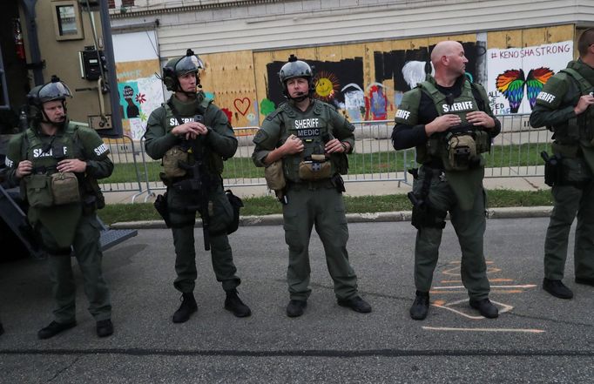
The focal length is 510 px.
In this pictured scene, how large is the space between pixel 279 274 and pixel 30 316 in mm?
2289

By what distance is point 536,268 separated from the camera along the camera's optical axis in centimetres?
492

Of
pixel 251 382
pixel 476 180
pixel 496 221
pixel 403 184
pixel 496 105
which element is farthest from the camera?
pixel 496 105

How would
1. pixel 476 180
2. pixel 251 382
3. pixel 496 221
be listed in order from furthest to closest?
pixel 496 221
pixel 476 180
pixel 251 382

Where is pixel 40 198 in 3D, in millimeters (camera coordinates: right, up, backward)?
(-1896, -51, -3754)

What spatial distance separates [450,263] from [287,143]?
2404 mm

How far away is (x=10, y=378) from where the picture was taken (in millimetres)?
3412

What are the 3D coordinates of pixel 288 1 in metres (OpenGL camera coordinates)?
(-0.25, 5.65, -15.04)

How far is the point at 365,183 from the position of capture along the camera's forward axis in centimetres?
942

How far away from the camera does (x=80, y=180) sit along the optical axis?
12.9 ft

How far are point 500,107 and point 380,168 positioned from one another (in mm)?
7419

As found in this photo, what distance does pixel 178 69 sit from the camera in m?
3.86

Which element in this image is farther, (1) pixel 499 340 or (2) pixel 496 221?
(2) pixel 496 221

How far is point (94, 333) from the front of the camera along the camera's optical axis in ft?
13.1

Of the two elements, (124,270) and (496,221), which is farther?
(496,221)

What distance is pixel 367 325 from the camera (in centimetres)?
385

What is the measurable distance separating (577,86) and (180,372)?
3.69m

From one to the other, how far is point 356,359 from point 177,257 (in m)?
1.72

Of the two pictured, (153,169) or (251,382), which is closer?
(251,382)

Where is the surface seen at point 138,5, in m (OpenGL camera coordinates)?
(-4.97, 5.83, -15.89)

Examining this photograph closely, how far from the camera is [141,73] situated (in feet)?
53.6

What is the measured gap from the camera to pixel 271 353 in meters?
3.52

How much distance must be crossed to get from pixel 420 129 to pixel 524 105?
12750 mm
